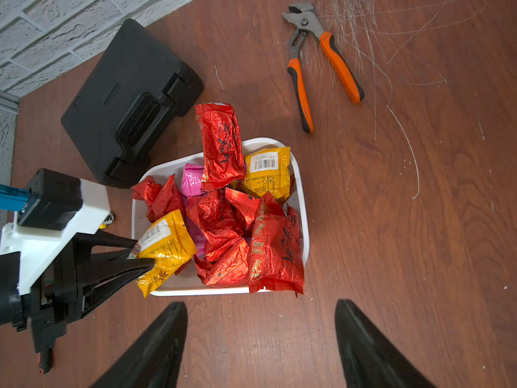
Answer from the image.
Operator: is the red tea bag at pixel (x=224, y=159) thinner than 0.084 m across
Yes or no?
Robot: yes
